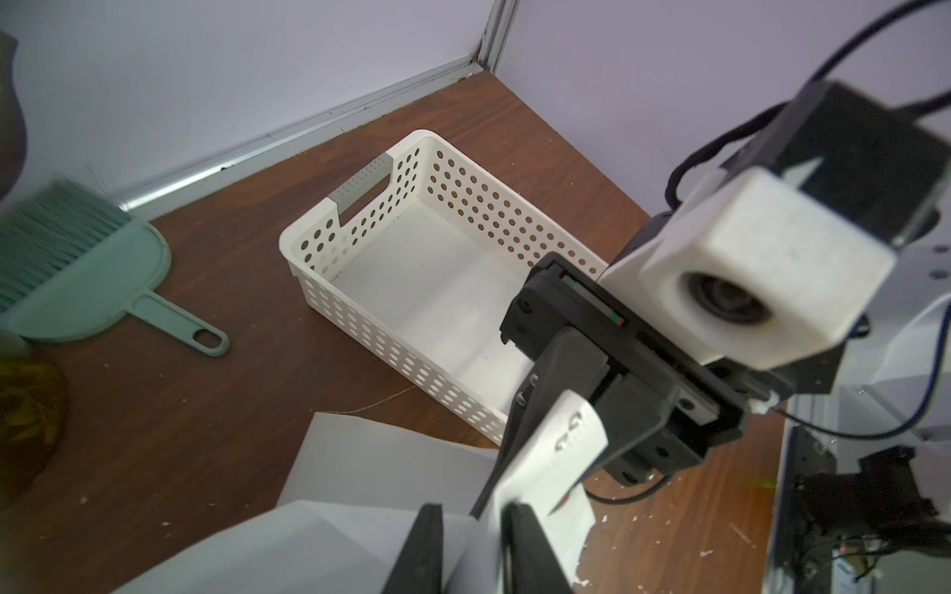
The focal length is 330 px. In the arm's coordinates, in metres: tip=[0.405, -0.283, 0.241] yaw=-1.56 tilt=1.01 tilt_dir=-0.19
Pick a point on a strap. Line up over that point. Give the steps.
Strap: pixel (560, 436)
Going straight down, the gripper lands at: (396, 518)
Error right in the picture ≈ 0.019 m
Error up in the picture ≈ 0.017 m
Picture right, in the arm's axes = (cos(yaw), sin(yaw)) = (cos(-1.56), sin(-1.56)) = (0.011, -1.000)
Picture up, in the arm's axes = (-sin(yaw), cos(yaw)) = (1.000, 0.011)
Move = error right × picture right + error up × picture up = 0.019 × (0.011, -1.000) + 0.017 × (1.000, 0.011) = (0.017, -0.019) m
Target = tip + move = (0.405, -0.283) + (0.017, -0.019) = (0.422, -0.302) m
Length of the move = √(0.017² + (-0.019)²) = 0.025 m
Lined up before moving (within 0.02 m)? 0.025 ≥ 0.02, so no
